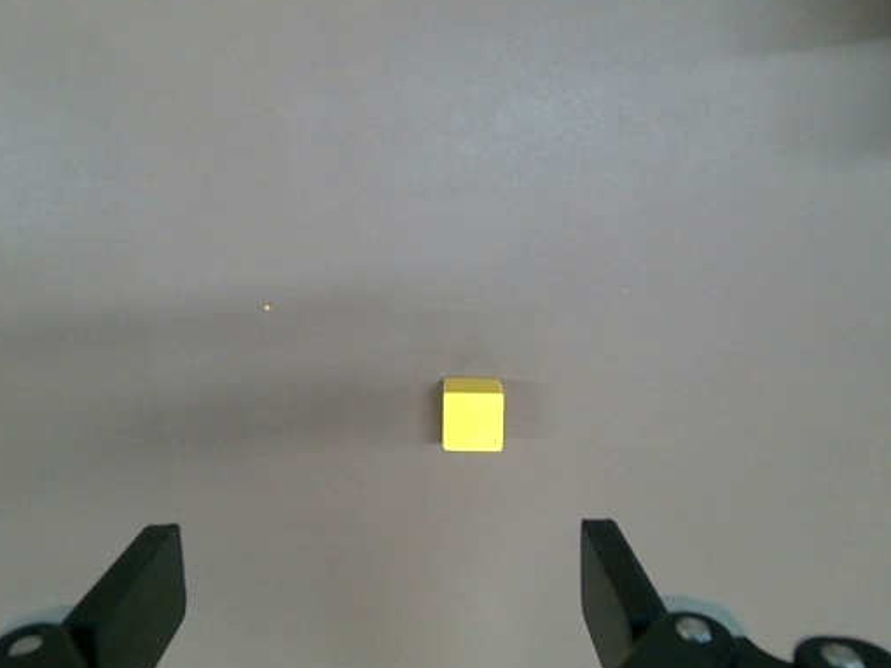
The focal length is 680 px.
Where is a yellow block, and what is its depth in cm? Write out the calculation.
Pixel: (470, 399)
Edge pixels: (473, 378), (473, 450)
Apparent size = 450 - 378 = 72 px
Real size ≈ 6.0 cm
Depth = focal length * real size / apparent size = 680 * 6.0 / 72 = 56.7 cm
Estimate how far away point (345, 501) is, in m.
0.62
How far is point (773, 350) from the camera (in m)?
0.59
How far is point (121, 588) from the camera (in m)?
0.12
